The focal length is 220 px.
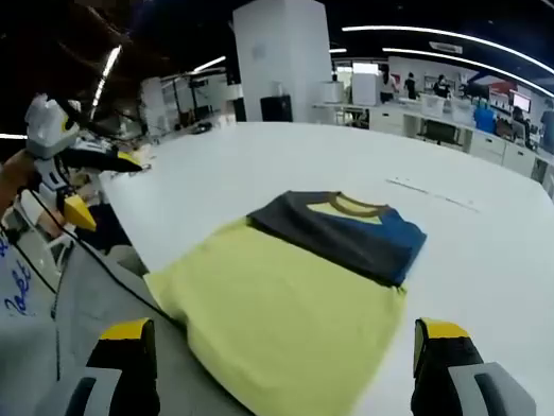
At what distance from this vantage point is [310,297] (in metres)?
0.286

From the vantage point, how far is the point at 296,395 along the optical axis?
17.2 centimetres

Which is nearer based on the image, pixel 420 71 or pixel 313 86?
pixel 313 86

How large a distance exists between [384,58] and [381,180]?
6.477 meters

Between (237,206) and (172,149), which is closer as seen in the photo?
(237,206)

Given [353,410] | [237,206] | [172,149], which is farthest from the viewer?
[172,149]

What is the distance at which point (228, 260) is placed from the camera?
14.54 inches

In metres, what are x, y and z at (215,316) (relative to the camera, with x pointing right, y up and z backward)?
(-0.084, -0.146, -0.272)

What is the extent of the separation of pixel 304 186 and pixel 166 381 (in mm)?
521

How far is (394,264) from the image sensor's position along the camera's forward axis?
0.304 m

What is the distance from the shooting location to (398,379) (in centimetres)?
16.5

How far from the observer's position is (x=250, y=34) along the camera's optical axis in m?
2.583

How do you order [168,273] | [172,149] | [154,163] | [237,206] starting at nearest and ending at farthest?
[168,273]
[237,206]
[154,163]
[172,149]

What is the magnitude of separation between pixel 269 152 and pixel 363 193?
47.6 centimetres

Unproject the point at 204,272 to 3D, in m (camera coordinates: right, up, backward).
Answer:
(-0.122, -0.105, -0.350)

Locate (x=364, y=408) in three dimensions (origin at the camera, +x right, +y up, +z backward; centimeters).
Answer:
(8.8, -20.1, -14.6)

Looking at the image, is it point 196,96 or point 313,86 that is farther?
point 196,96

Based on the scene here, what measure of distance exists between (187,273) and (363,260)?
29.1 centimetres

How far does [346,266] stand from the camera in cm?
32.6

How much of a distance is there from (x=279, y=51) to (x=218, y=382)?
10.789ft

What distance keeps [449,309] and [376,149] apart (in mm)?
726

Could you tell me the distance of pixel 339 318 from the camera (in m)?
0.251

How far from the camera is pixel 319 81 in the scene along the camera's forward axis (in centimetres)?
291.8
